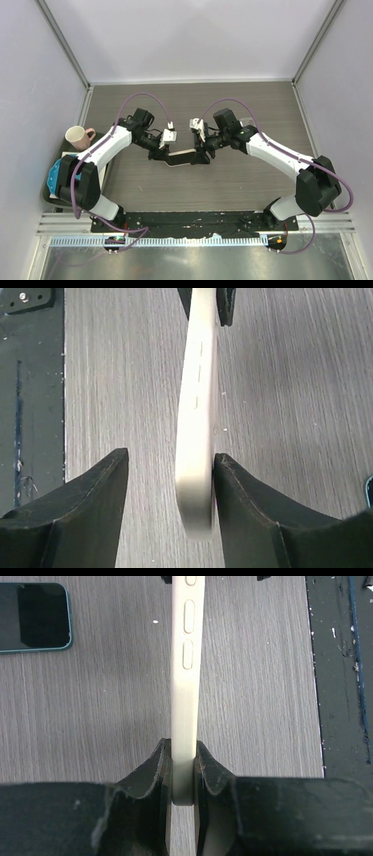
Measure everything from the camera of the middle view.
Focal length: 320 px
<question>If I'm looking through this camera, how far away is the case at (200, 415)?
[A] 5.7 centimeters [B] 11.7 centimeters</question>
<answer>B</answer>
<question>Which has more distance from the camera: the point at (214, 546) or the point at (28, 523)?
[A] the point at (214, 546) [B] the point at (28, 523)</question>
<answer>A</answer>
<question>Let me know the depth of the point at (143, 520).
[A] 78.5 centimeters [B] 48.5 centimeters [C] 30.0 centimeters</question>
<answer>C</answer>
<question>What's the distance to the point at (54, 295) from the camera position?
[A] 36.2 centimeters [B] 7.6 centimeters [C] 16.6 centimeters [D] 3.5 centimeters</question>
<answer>A</answer>
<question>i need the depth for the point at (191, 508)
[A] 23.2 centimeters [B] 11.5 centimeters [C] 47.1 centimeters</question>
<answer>B</answer>
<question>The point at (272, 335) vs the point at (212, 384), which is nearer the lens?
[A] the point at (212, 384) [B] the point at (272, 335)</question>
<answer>A</answer>
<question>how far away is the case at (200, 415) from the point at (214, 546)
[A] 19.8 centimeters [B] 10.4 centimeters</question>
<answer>A</answer>
